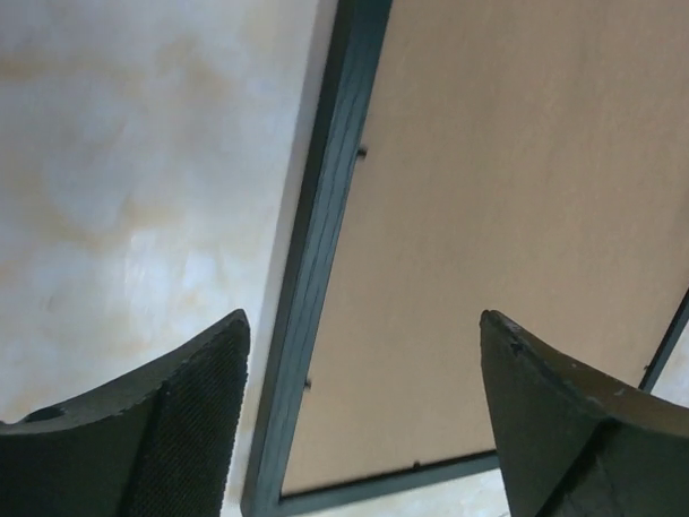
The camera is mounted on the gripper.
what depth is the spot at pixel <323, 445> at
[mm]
274
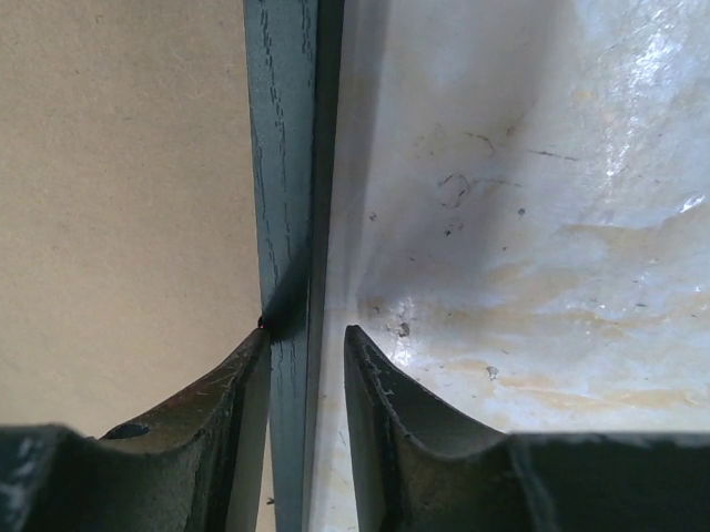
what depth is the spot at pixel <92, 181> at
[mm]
146
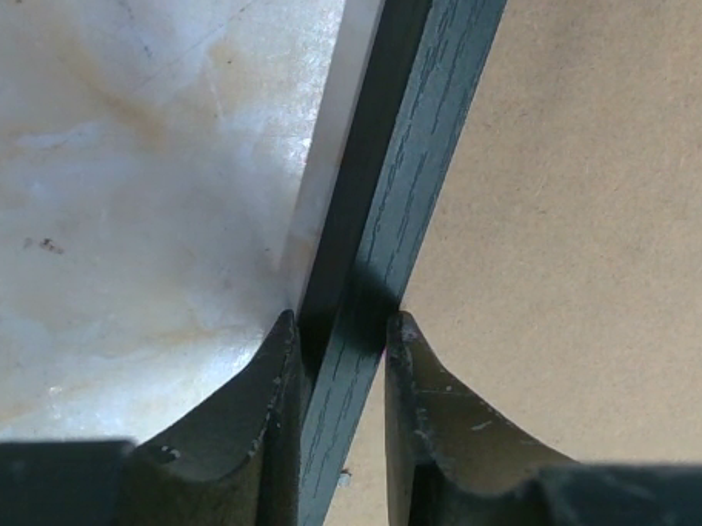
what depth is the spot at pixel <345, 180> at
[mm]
131
